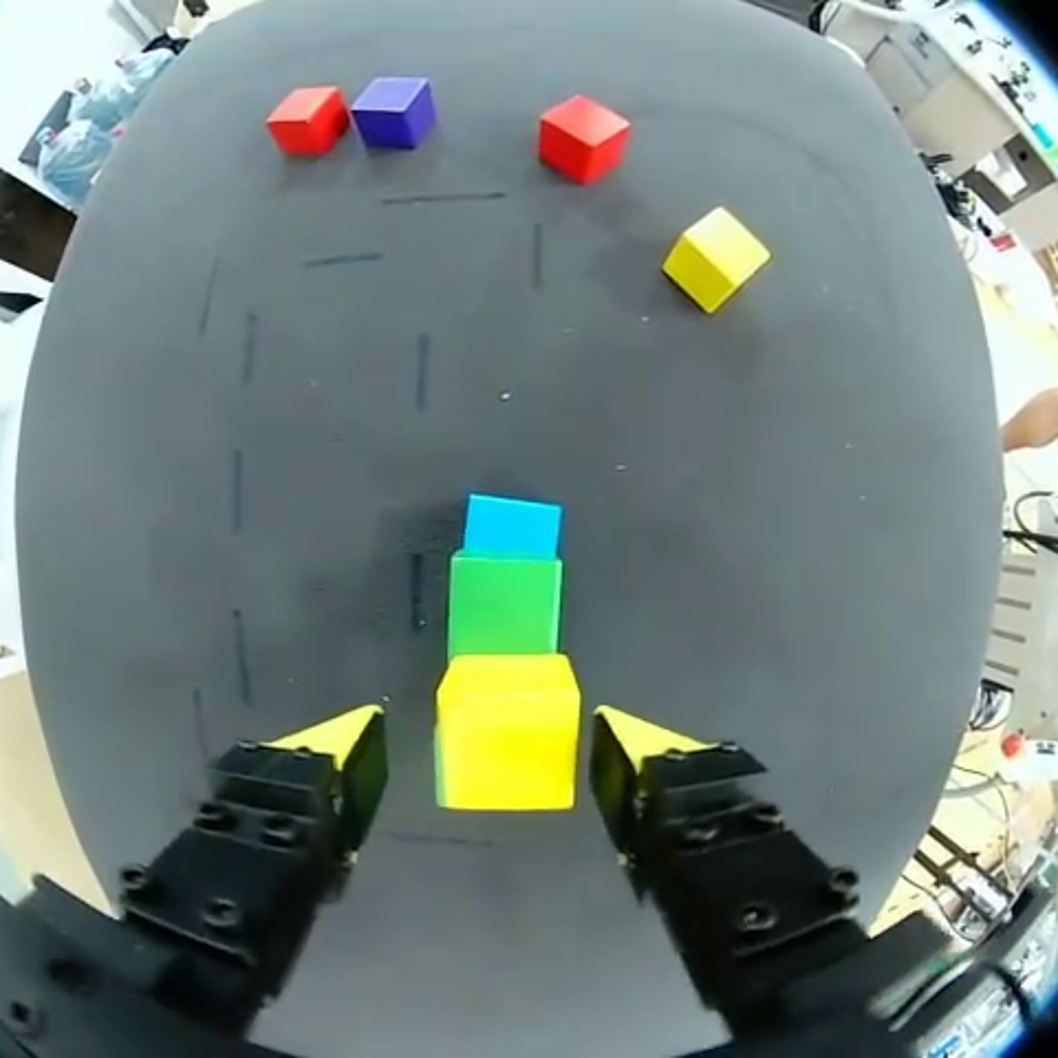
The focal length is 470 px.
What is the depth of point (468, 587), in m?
0.12
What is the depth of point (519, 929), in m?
0.19
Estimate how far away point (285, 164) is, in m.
0.18
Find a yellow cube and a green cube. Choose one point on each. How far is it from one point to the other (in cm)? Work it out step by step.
Yellow cube: pixel (717, 252), depth ≈ 13.9 cm
Green cube: pixel (505, 600), depth ≈ 12.1 cm
Gap across the image ≈ 15.4 cm
Depth gap = 13.9 - 12.1 = 1.8 cm
Total distance = sqrt(gap across the image^2 + depth gap^2) = sqrt(15.4^2 + 1.8^2) = 15.5 cm
